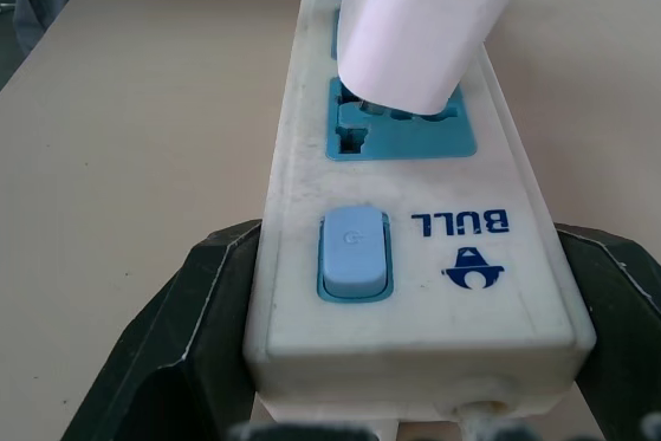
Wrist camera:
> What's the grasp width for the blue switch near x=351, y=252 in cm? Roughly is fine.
1 centimetre
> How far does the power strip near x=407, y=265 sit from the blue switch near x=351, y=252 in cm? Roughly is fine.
1 centimetre
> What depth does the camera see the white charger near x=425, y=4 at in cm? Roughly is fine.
8 centimetres
